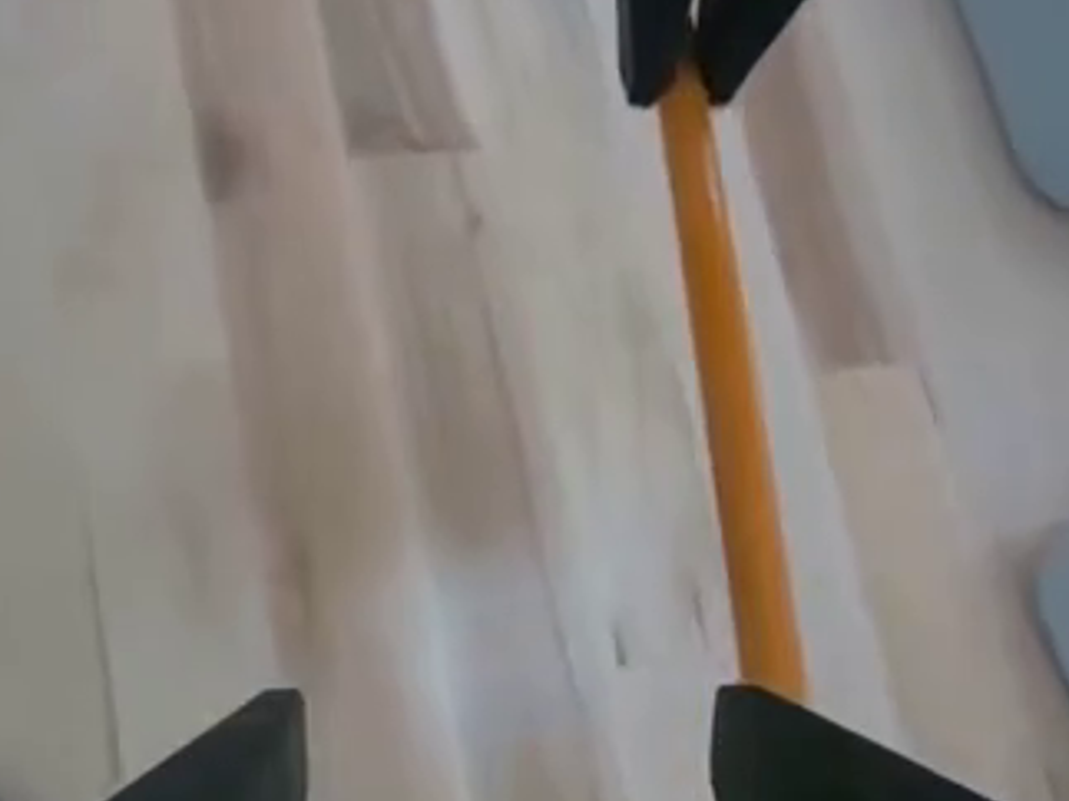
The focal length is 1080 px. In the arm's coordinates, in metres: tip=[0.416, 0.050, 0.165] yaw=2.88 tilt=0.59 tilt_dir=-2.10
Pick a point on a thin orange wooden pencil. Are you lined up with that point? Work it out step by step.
Thin orange wooden pencil: pixel (746, 494)
Spot straight below the gripper: (329, 749)
Gap right in the picture ≈ 0.036 m
Gap up in the picture ≈ 0.029 m
Picture right, in the arm's axes = (cos(yaw), sin(yaw)) = (cos(2.88), sin(2.88)) = (-0.966, 0.259)
Picture up, in the arm's axes = (-sin(yaw), cos(yaw)) = (-0.259, -0.966)
Move = gap right × picture right + gap up × picture up = 0.036 × (-0.966, 0.259) + 0.029 × (-0.259, -0.966) = (-0.042, -0.019) m
New position = tip + move = (0.416, 0.050) + (-0.042, -0.019) = (0.374, 0.031) m
Distance to move = √((-0.042)² + (-0.019)²) = 0.046 m
Lined up (within 0.02 m)? 0.046 ≥ 0.02, so no
